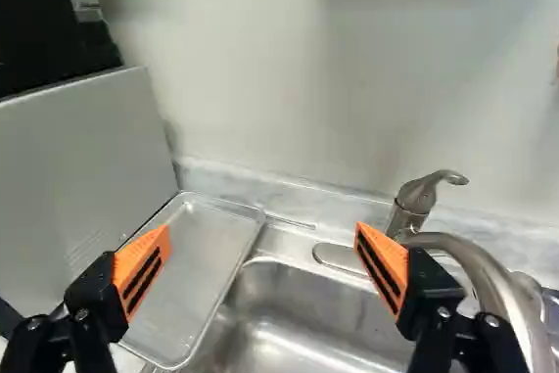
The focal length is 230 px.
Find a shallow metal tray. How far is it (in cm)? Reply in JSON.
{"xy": [213, 232], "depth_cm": 51.5}
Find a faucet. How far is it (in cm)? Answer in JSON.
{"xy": [500, 294], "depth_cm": 19.0}
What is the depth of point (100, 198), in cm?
38.9
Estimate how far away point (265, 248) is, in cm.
48.2
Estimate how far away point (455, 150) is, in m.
0.387
